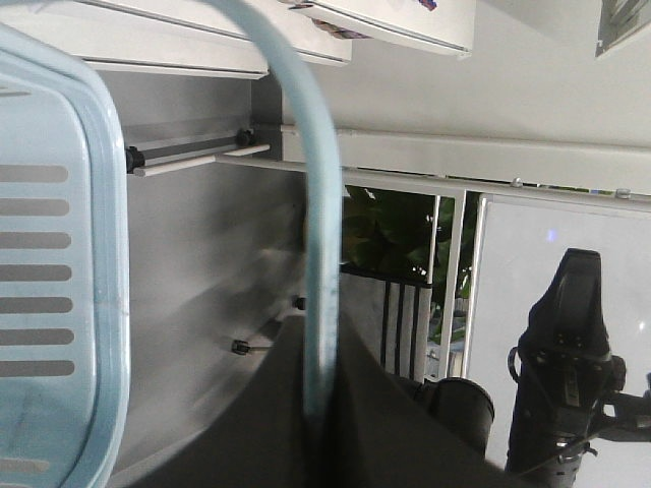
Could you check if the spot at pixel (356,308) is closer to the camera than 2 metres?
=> yes
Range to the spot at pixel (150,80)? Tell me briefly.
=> About 1.21 metres.
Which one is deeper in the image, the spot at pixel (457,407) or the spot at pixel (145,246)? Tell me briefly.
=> The spot at pixel (145,246) sits farther back.
